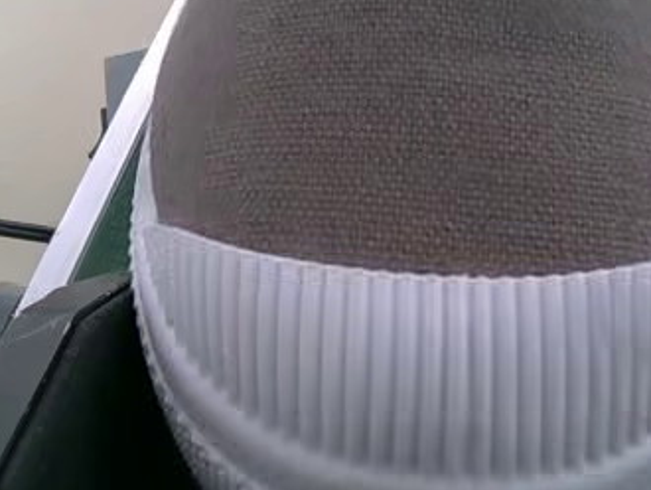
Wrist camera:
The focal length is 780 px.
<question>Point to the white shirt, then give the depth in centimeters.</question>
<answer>No white shirt visible</answer>
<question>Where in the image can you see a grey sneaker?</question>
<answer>440,172</answer>
